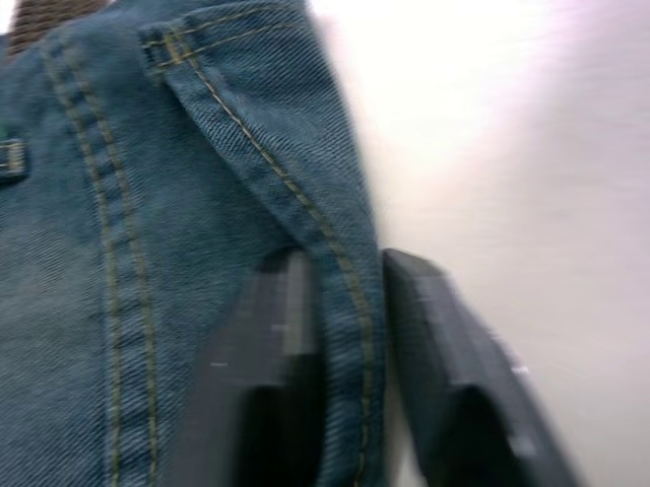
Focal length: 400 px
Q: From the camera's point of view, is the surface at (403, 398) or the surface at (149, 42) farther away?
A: I think the surface at (149, 42).
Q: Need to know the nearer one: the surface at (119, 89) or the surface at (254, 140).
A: The surface at (254, 140), by the look of it.
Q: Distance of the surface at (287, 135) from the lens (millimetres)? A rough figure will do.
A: 96 mm or so.
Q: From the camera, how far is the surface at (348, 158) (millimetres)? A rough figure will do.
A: Roughly 99 mm.
